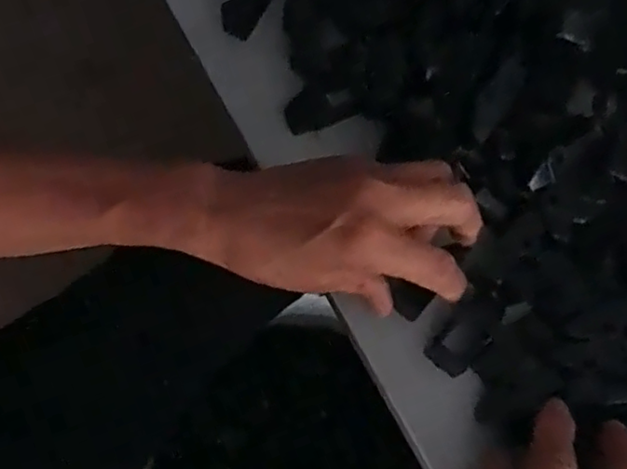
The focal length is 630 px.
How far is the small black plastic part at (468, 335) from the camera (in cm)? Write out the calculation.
Edges: (489, 296), (439, 369)
Physical size ≈ 4.9 cm
Apparent size = √((489 − 439)² + (369 − 296)²) = 88 px
Distance from the camera = focal length × physical size ÷ apparent size = 630 × 4.9 ÷ 88 = 35.1 cm
